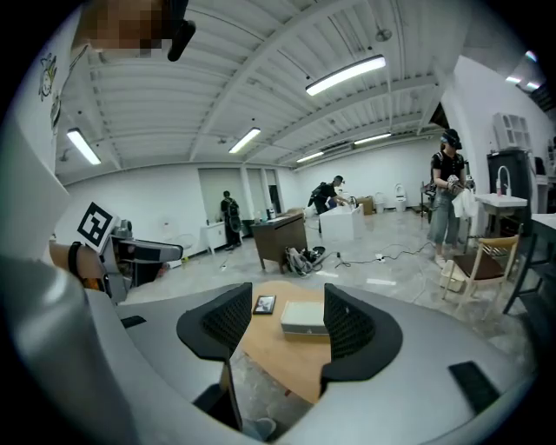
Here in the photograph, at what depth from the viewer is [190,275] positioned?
2.130 meters

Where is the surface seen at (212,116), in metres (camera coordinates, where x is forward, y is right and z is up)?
(1.666, -1.204, 1.747)

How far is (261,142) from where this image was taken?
3.451 meters

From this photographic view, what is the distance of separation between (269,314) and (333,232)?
2393 millimetres

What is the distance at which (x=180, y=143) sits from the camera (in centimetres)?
236.4

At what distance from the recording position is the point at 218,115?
166.7cm

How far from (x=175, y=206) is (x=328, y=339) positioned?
4091mm

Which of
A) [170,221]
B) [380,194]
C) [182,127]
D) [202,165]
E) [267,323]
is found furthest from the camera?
[380,194]

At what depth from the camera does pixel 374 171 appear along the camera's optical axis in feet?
13.611

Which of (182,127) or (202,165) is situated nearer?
(182,127)

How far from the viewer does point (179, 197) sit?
2.994 meters

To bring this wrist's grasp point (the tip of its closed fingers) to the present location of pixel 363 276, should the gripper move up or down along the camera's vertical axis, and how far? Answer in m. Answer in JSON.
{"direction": "down", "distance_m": 0.597}

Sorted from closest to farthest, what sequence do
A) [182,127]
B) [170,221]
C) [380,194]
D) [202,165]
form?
[182,127], [170,221], [202,165], [380,194]

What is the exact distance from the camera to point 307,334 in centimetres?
45.8

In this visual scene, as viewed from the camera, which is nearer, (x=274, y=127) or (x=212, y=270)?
(x=212, y=270)

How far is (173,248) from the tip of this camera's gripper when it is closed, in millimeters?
187

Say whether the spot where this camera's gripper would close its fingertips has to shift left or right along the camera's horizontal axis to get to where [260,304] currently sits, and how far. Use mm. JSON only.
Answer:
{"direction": "left", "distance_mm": 139}

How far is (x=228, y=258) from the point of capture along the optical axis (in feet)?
9.194

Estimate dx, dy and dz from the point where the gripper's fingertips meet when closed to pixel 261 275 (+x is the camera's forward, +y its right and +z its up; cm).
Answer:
(179.1, -35.6, -75.8)

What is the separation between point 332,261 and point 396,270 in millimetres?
903

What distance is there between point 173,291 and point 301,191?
5.963 m

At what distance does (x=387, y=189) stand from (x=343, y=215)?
3230 mm

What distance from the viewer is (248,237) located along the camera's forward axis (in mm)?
4392

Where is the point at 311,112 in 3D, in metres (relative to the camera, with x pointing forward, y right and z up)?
(2.393, 0.590, 2.440)

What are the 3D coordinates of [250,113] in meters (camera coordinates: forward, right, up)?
(2.117, -0.680, 2.153)

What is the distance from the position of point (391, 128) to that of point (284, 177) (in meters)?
4.532
